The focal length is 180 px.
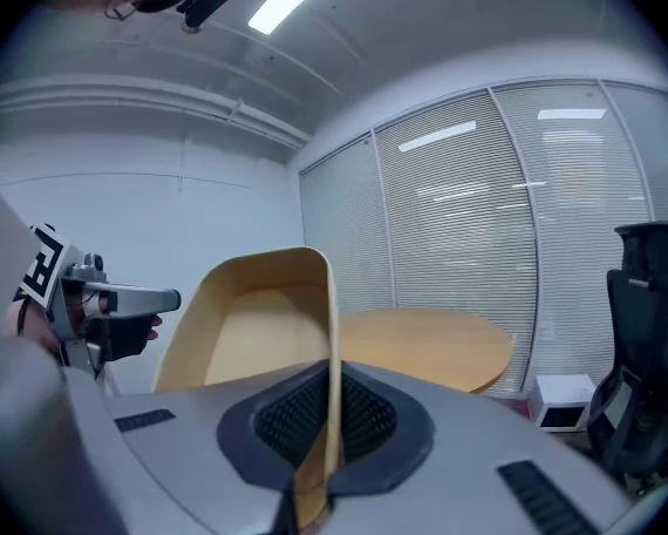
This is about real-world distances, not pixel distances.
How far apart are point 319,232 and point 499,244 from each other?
171.2cm

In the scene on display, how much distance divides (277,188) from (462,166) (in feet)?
6.824

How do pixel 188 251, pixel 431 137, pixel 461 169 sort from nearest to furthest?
pixel 461 169 < pixel 431 137 < pixel 188 251

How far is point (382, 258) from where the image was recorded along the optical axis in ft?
5.018

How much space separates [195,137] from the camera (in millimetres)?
1474

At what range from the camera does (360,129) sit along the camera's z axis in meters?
1.572

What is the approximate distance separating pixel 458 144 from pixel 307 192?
1.686 meters

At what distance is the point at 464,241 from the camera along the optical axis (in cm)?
108.3

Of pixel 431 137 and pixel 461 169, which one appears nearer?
pixel 461 169

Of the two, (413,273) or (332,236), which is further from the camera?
(332,236)

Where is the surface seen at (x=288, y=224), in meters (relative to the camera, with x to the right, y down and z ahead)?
(-0.586, -0.559, 2.249)

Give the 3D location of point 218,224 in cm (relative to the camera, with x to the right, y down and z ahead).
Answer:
(-121.1, -45.9, 166.5)

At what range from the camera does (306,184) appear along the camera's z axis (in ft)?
7.048

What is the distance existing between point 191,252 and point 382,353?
1835 mm

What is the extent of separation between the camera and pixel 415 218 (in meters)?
1.314

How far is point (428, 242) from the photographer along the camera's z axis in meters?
1.262

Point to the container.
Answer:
(258, 322)

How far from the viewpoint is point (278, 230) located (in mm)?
2135
